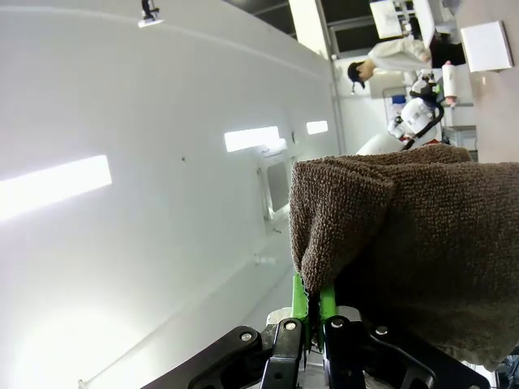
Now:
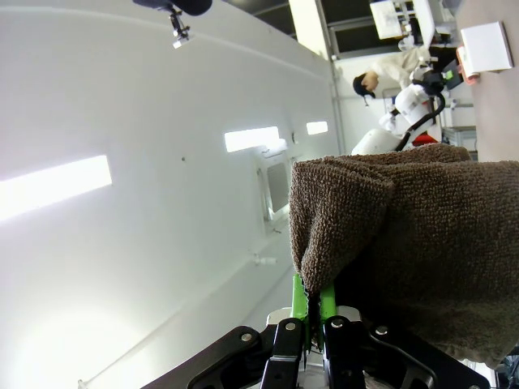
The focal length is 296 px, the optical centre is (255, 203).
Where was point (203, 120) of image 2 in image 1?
[203, 120]
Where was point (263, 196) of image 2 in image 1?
[263, 196]
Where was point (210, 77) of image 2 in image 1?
[210, 77]
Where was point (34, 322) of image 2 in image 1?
[34, 323]
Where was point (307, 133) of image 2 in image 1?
[307, 132]
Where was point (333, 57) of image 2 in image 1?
[333, 56]
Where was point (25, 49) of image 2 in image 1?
[24, 50]
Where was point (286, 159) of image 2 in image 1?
[286, 158]
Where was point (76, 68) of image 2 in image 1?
[75, 68]
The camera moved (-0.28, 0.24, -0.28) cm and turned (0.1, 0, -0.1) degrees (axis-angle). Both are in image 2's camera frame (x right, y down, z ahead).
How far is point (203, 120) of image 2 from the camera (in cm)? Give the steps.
Match in image 1: (203, 120)
Lens distortion: small
Without the rotation = (203, 120) rotated by (-0.1, 0, 0.1) degrees = (203, 120)
Disparity in x = 203 − 203 = 0 px, too small to triangulate
Depth by eye ≈ 229.1 cm
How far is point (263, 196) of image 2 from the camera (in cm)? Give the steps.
Match in image 1: (263, 196)
Lens distortion: small
Without the rotation = (263, 196) rotated by (-0.1, 0, 0.1) degrees = (263, 197)
Disparity in y = 197 − 196 = 1 px, too small to triangulate
Depth by eye ≈ 301.6 cm
